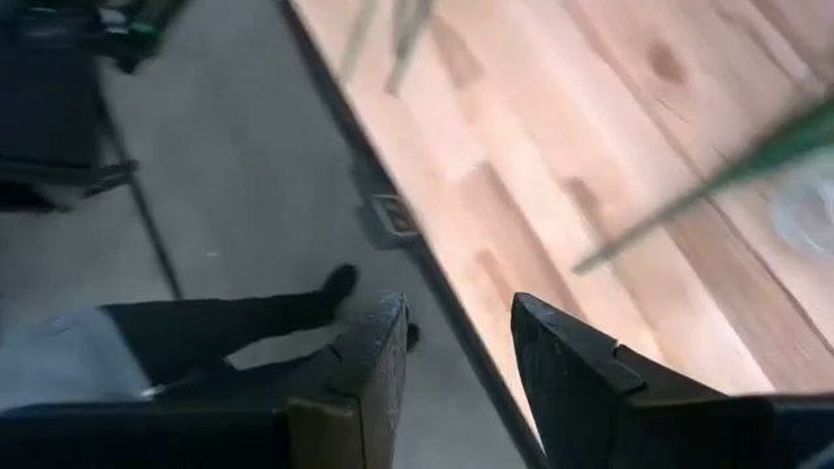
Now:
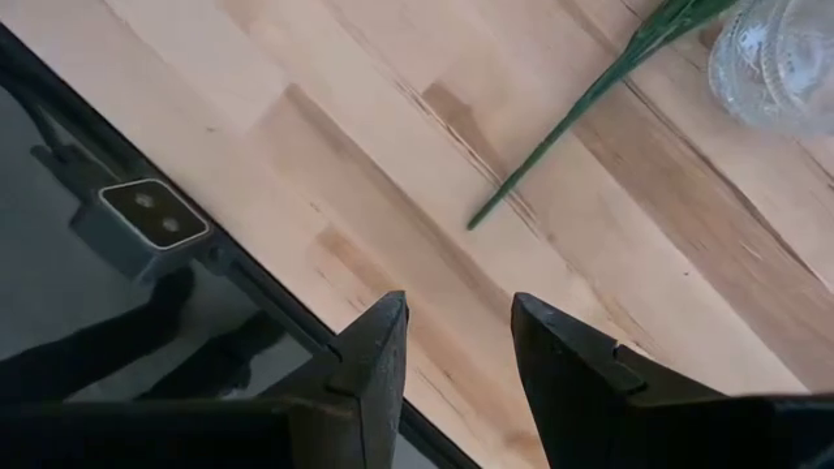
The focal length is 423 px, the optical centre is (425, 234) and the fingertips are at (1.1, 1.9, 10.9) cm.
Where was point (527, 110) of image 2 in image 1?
[634, 206]
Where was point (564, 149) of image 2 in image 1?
[656, 236]
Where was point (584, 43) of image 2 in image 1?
[683, 171]
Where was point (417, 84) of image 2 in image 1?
[563, 175]
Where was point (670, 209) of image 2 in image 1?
[731, 297]
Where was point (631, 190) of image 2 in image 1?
[701, 276]
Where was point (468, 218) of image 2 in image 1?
[575, 265]
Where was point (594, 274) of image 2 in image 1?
[661, 329]
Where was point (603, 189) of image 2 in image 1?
[681, 270]
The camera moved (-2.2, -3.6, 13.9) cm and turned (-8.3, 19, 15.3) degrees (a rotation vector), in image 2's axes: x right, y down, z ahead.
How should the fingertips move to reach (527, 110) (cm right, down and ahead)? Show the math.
Match in image 1: (634, 206)
Lens distortion: small
With the camera's turn undone = (634, 206) rotated by (8.3, -19, -15.3) degrees = (462, 116)
Disparity in x = 462 - 527 = -65 px
Pixels from centre = 462 - 425 = 37 px
Depth = (focal length * move right - pixels from centre * move ahead) / disparity = (423 * (-2.2) - 37 * 13.9) / (-65) = (-930.6 - 514.3) / (-65) = -1444.9 / (-65) = 22.2 cm
Right of the camera = (x - centre x) * depth / focal length = (527 - 425) * 22.2 / 423 = 5.4 cm
Down from the camera = (y - centre y) * depth / focal length = (110 - 234) * 22.2 / 423 = -6.5 cm
From the fingertips = (right, down, depth) - fingertips = (5.4, -6.5, 22.2) - (1.1, 1.9, 10.9) = (4.3, -8.4, 11.3) cm
Would the fingertips close on that exact spot? no
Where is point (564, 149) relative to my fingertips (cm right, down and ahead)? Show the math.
Match in image 1: (656, 236)
Lens distortion: small
With the camera's turn undone = (656, 236) rotated by (8.3, -19, -15.3) degrees = (486, 140)
Disparity in x = 486 - 564 = -78 px
Pixels from centre = 486 - 425 = 61 px
Depth = (focal length * move right - pixels from centre * move ahead) / disparity = (423 * (-2.2) - 61 * 13.9) / (-78) = (-930.6 - 847.9) / (-78) = -1778.5 / (-78) = 22.8 cm
Right of the camera = (x - centre x) * depth / focal length = (564 - 425) * 22.8 / 423 = 7.5 cm
Down from the camera = (y - centre y) * depth / focal length = (149 - 234) * 22.8 / 423 = -4.6 cm
From the fingertips = (right, down, depth) - fingertips = (7.5, -4.6, 22.8) - (1.1, 1.9, 10.9) = (6.4, -6.5, 11.9) cm
Would the fingertips close on that exact spot? no
